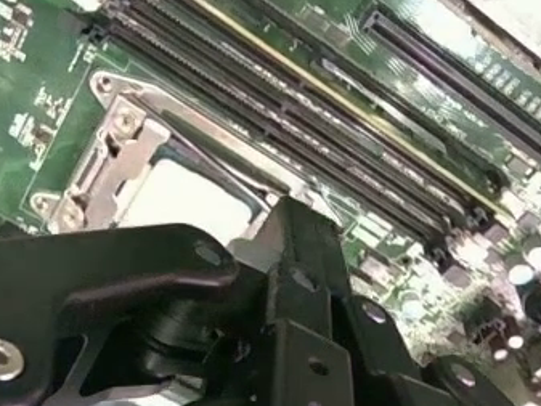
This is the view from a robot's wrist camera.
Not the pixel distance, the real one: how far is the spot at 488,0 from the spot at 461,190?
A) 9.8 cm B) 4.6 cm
A

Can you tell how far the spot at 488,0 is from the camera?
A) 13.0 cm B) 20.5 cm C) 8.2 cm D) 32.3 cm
A

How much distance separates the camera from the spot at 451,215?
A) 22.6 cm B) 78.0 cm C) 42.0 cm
A

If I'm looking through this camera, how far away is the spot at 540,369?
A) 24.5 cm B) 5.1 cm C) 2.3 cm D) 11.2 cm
A

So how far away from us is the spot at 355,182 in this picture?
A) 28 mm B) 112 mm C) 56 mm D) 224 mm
D

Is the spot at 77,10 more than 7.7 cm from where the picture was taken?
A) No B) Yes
B

